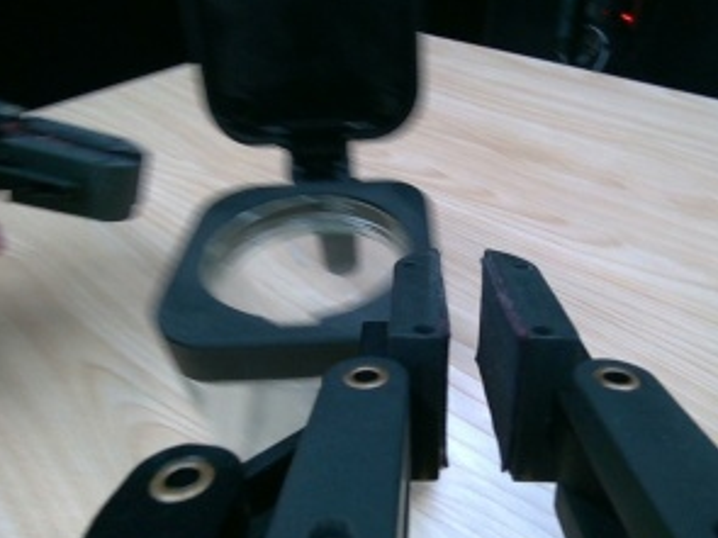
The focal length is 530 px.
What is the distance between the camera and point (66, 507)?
18.6cm

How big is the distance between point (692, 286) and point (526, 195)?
0.352ft

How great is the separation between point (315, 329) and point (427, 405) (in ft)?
0.163

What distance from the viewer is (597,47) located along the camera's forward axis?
1654mm

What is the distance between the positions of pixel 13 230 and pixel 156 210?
78 millimetres

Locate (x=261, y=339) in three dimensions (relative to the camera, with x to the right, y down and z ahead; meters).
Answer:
(-0.022, 0.016, 0.125)

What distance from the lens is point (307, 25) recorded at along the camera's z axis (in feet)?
0.545

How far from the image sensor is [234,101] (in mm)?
178

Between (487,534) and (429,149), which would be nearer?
(487,534)

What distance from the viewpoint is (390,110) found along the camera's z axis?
17.8cm

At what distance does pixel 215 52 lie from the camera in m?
0.171

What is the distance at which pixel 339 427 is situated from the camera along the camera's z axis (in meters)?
0.063

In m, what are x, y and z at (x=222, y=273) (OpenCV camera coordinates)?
(-0.038, 0.001, 0.156)

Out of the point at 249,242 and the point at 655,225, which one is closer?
the point at 249,242

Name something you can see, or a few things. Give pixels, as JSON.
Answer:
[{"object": "collar", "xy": [295, 278]}]

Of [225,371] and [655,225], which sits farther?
[655,225]

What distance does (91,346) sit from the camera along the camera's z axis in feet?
0.809
